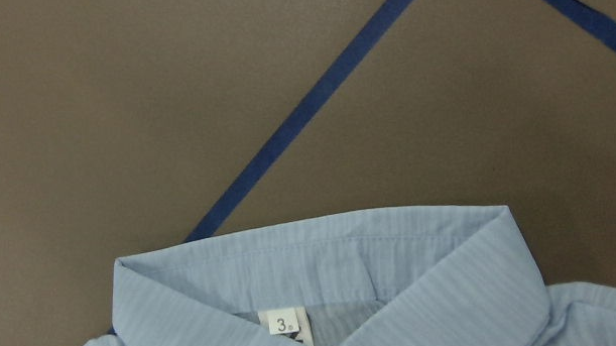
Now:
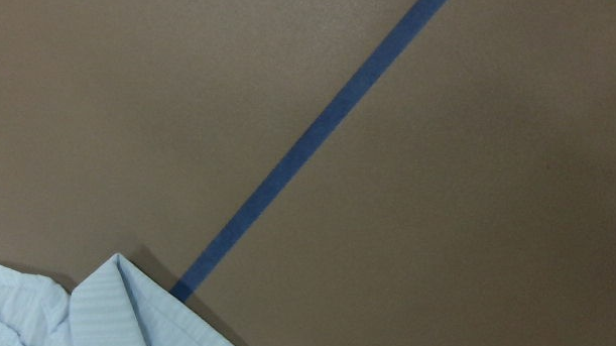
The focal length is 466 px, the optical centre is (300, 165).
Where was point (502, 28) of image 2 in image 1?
[454, 39]
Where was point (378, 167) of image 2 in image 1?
[339, 168]
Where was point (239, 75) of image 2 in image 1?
[212, 80]
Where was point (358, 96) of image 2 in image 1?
[321, 101]
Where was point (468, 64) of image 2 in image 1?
[422, 71]
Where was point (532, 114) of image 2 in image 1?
[480, 119]
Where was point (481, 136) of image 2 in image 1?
[433, 139]
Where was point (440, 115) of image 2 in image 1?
[396, 119]
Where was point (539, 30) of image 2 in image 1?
[487, 41]
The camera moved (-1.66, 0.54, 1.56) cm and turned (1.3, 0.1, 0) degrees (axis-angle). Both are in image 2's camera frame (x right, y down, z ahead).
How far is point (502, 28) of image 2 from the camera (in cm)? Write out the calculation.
Match in image 1: (454, 39)
Lens distortion: small
Corrected for the turn = (454, 39) rotated by (-1.3, -0.1, 0) degrees = (452, 50)
Disparity in x = 452 − 502 = -50 px
Pixels from centre = 452 − 300 = 152 px
Depth = (focal length × move right − pixels from centre × move ahead) / disparity = (466 × (-1.66) − 152 × 1.56) / (-50) = (-773.56 − 237.12) / (-50) = -1010.68 / (-50) = 20.2 cm
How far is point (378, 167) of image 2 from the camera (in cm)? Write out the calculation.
Match in image 1: (339, 168)
Lens distortion: small
Corrected for the turn = (339, 168) rotated by (-1.3, -0.1, 0) degrees = (338, 179)
Disparity in x = 338 − 378 = -40 px
Pixels from centre = 338 − 300 = 38 px
Depth = (focal length × move right − pixels from centre × move ahead) / disparity = (466 × (-1.66) − 38 × 1.56) / (-40) = (-773.56 − 59.28) / (-40) = -832.84 / (-40) = 20.8 cm
